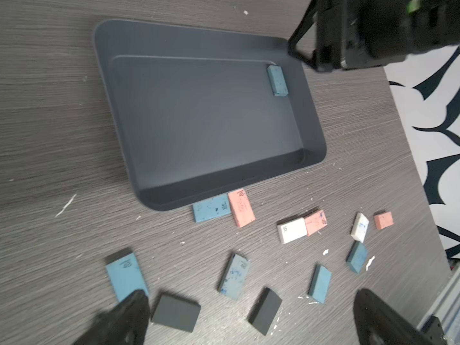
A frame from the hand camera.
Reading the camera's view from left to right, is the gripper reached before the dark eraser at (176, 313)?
no

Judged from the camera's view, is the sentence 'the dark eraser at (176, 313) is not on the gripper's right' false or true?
true

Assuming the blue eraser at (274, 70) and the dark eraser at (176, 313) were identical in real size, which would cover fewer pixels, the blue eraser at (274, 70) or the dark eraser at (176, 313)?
the blue eraser

